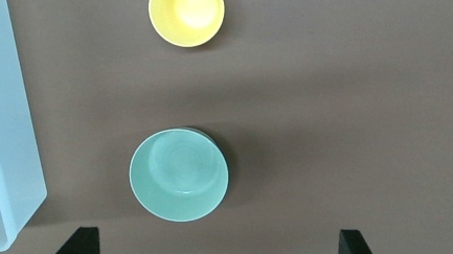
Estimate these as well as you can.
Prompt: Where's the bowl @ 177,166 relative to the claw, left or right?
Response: left

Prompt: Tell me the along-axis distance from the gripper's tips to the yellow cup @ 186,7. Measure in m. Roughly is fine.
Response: 0.32

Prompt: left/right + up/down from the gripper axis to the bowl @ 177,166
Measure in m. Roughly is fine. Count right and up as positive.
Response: -0.08, -0.08

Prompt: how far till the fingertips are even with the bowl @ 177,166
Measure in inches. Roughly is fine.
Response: 14

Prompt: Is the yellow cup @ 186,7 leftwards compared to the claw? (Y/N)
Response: Y.

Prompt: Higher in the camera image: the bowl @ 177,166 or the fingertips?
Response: The bowl @ 177,166.

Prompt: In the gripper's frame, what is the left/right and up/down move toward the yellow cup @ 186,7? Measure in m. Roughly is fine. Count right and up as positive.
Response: -0.06, 0.12

